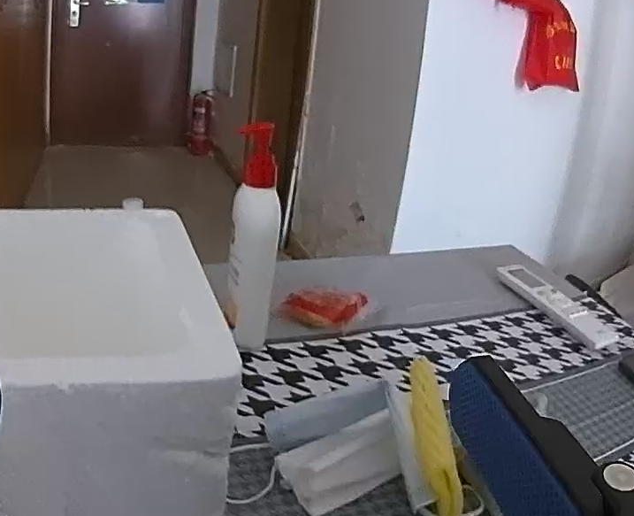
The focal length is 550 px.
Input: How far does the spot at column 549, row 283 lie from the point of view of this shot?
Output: Somewhere near 69.8cm.
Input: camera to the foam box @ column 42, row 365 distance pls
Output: The depth is 17.9cm.
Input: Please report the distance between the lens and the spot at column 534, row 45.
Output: 150.5cm from the camera.
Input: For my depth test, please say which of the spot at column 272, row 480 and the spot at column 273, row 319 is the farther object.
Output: The spot at column 273, row 319 is more distant.
